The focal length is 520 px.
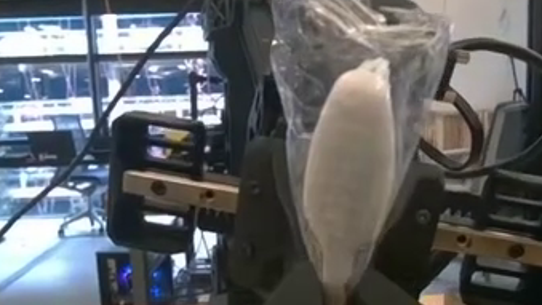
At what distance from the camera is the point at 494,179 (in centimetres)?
19.9

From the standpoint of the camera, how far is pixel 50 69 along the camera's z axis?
4485 millimetres

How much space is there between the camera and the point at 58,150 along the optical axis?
3.941m

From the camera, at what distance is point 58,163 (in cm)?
392.5

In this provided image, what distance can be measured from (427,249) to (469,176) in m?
0.037

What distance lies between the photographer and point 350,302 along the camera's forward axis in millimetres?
87

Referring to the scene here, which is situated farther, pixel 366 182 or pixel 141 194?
pixel 141 194

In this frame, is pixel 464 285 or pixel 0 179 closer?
pixel 464 285

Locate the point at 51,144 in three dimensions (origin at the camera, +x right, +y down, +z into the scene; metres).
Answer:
(-1.650, -0.054, 3.958)

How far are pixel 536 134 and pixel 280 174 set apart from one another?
0.515 metres

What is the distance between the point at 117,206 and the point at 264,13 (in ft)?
0.961

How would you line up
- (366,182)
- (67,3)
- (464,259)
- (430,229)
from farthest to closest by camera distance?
1. (67,3)
2. (464,259)
3. (430,229)
4. (366,182)

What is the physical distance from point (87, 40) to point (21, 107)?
32.08 inches

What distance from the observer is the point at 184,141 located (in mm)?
219

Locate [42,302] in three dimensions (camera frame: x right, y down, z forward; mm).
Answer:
(-1367, 901, 3063)

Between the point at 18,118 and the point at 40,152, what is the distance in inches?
31.13

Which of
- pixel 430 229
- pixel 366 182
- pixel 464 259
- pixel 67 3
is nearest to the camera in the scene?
pixel 366 182

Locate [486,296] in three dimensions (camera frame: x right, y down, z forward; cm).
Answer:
(9.0, 6.0, 20.8)

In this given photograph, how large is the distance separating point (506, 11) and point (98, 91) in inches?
134.53

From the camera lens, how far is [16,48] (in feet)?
14.687

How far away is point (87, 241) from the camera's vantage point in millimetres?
4401

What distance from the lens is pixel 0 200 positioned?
446.7 cm

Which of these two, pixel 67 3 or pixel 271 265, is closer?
pixel 271 265
